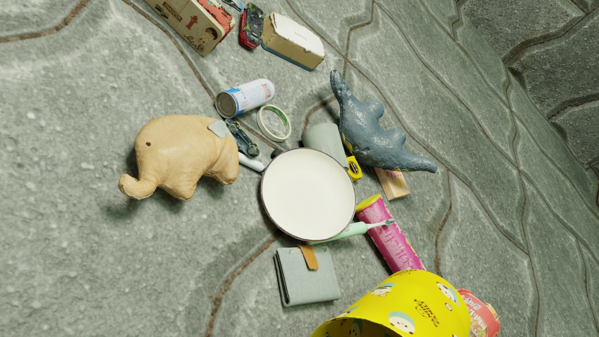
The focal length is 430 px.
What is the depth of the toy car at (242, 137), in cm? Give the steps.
Opposite edges: (225, 119), (256, 157)
True span ≈ 9.2 cm
Span in the image = sqrt((256 - 225)^2 + (157 - 119)^2) = 49 px
Depth = focal length * true span / span in the image = 430 * 9.2 / 49 = 80.7 cm
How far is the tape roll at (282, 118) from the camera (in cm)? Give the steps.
Opposite edges: (273, 105), (273, 141)
True span ≈ 7.7 cm
Span in the image = 141 - 105 = 36 px
Depth = focal length * true span / span in the image = 430 * 7.7 / 36 = 92.0 cm
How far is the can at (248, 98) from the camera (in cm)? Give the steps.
Opposite edges: (216, 108), (274, 85)
True span ≈ 12.5 cm
Span in the image = sqrt((274 - 216)^2 + (108 - 85)^2) = 62 px
Depth = focal length * true span / span in the image = 430 * 12.5 / 62 = 86.7 cm
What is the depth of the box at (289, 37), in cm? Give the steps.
Opposite edges: (263, 27), (324, 56)
True span ≈ 16.9 cm
Span in the image = sqrt((324 - 263)^2 + (56 - 27)^2) = 68 px
Depth = focal length * true span / span in the image = 430 * 16.9 / 68 = 106.9 cm
